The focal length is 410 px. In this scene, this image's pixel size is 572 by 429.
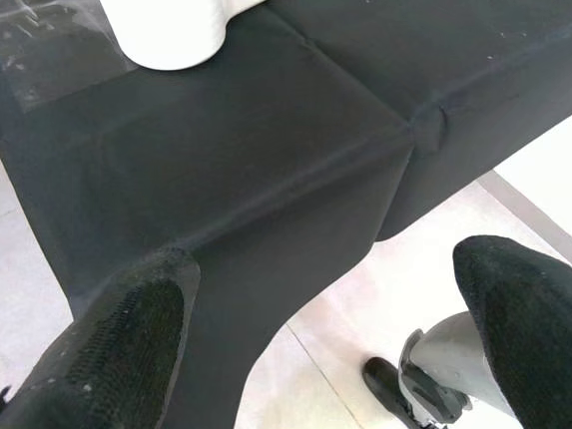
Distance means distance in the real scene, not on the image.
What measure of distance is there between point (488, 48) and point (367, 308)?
694mm

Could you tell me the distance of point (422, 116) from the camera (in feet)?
0.90

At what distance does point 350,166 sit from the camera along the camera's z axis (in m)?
0.25

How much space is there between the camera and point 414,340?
64.5 cm

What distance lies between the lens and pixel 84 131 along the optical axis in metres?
0.24

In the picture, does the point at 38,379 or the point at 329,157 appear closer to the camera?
the point at 38,379

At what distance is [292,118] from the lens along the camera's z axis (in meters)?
0.26

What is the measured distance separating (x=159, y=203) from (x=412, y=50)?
21.7 cm

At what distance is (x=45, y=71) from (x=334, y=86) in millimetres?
192

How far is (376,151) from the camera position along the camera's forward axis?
26.2 cm

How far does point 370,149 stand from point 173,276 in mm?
198

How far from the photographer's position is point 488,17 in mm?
324

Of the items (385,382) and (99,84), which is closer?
(99,84)

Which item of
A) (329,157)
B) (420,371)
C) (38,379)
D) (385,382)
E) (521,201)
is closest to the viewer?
(38,379)

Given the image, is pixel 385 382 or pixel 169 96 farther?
pixel 385 382

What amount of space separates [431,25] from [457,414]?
18.73 inches

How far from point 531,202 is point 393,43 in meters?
0.92

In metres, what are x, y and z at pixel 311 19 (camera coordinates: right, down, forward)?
(0.020, -0.151, 0.312)

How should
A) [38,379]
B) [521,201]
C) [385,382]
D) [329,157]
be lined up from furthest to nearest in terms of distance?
[521,201], [385,382], [329,157], [38,379]

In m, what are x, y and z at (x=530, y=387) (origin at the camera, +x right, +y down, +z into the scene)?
(0.044, 0.031, 0.071)

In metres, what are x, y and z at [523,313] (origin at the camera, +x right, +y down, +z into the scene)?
(0.044, 0.018, 0.073)

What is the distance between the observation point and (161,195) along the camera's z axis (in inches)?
8.76

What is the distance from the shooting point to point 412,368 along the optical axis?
1.895 ft
